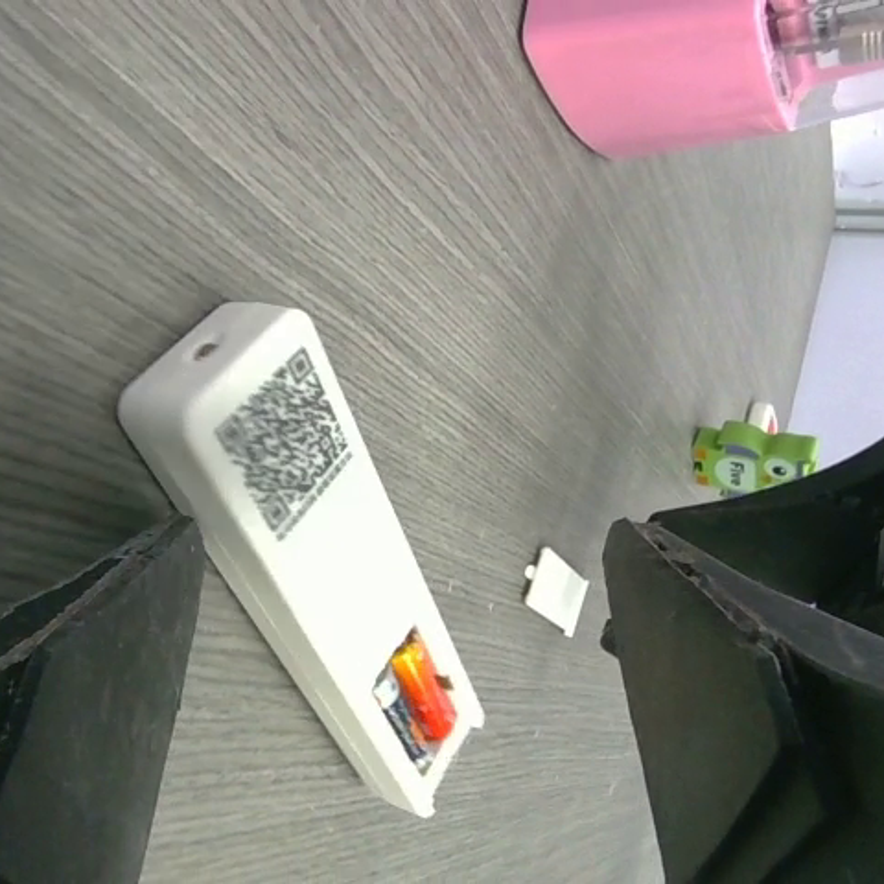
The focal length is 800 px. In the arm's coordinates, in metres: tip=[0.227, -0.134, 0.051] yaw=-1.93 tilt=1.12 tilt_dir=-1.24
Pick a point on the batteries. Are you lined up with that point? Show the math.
Batteries: at (422, 687)
Going straight down, the gripper lands at: (323, 520)
Gap right in the image ≈ 0.038 m
Gap up in the image ≈ -0.059 m
Image right, in the arm's axes = (cos(yaw), sin(yaw)) = (cos(-1.93), sin(-1.93)) = (-0.352, -0.936)
Image up, in the arm's axes = (-sin(yaw), cos(yaw)) = (0.936, -0.352)
Move = gap right × image right + gap up × image up = 0.038 × (-0.352, -0.936) + (-0.059) × (0.936, -0.352) = (-0.069, -0.015) m
Target = tip + move = (0.227, -0.134) + (-0.069, -0.015) = (0.158, -0.149) m
Length of the move = √((-0.069)² + (-0.015)²) = 0.071 m
Lined up (within 0.02 m)? 0.071 ≥ 0.02, so no
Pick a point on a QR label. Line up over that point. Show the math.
QR label: at (284, 439)
Going straight down, the gripper lands at: (323, 520)
Gap right in the image ≈ -0.011 m
Gap up in the image ≈ 0.018 m
Image right, in the arm's axes = (cos(yaw), sin(yaw)) = (cos(-1.93), sin(-1.93)) = (-0.352, -0.936)
Image up, in the arm's axes = (-sin(yaw), cos(yaw)) = (0.936, -0.352)
Move = gap right × image right + gap up × image up = -0.011 × (-0.352, -0.936) + 0.018 × (0.936, -0.352) = (0.021, 0.004) m
Target = tip + move = (0.227, -0.134) + (0.021, 0.004) = (0.248, -0.130) m
Length of the move = √(0.021² + 0.004²) = 0.021 m
Already lined up (within 0.02 m)? 0.021 ≥ 0.02, so no
